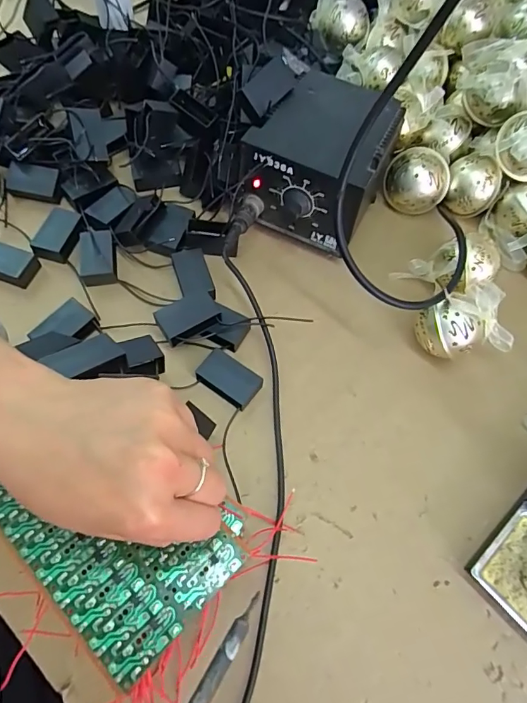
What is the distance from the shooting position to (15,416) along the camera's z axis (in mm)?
206

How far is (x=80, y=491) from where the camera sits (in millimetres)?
192

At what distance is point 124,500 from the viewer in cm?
18.7

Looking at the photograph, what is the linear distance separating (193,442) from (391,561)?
0.652ft

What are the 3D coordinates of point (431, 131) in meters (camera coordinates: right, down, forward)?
(0.174, -0.227, 0.472)

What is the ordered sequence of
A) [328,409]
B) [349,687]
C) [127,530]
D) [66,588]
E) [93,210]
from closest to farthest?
[127,530], [66,588], [349,687], [328,409], [93,210]

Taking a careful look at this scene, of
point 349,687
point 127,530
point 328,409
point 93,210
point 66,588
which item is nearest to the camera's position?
point 127,530

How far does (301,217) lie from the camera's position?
1.356ft

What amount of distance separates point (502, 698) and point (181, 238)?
1.390ft

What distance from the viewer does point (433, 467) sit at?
358 millimetres

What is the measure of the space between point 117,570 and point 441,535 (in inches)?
9.09

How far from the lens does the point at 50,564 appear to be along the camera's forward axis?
25.4 cm

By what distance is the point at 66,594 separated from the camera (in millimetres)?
248

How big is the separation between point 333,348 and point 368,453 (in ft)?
0.32

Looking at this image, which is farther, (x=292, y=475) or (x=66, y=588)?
(x=292, y=475)

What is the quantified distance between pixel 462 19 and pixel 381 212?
230mm

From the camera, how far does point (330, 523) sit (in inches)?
13.23

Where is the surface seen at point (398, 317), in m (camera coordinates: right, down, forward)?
(0.124, -0.032, 0.418)

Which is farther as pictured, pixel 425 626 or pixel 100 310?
pixel 100 310

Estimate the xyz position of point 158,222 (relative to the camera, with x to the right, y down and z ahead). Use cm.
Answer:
(-9.8, -12.1, 42.6)

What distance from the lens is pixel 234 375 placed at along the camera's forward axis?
36.4cm

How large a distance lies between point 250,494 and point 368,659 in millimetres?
132
